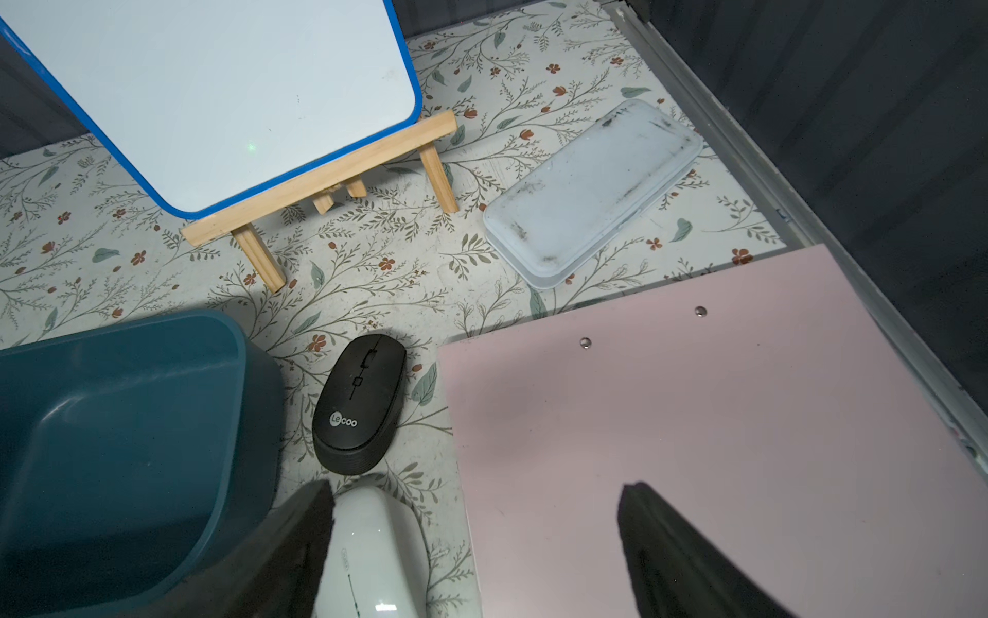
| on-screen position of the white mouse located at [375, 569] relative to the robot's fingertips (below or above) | below |
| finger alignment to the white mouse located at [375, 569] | 62 mm left, 134 mm down |
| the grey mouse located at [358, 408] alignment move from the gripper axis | 88 mm left, 86 mm down |
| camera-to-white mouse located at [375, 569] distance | 204 mm |
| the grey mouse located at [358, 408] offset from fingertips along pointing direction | 127 mm |
